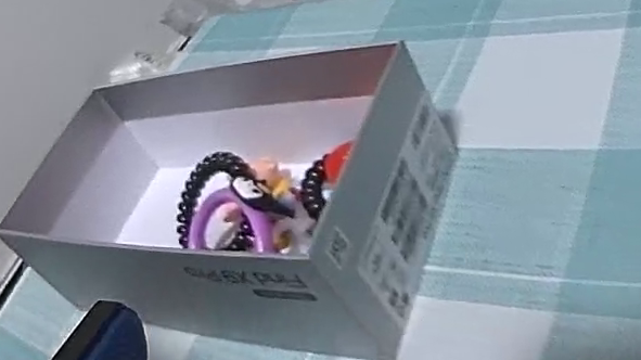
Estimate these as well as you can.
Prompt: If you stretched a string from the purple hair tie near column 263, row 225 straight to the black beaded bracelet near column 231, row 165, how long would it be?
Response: 4.3 centimetres

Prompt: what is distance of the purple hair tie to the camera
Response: 24.7 centimetres

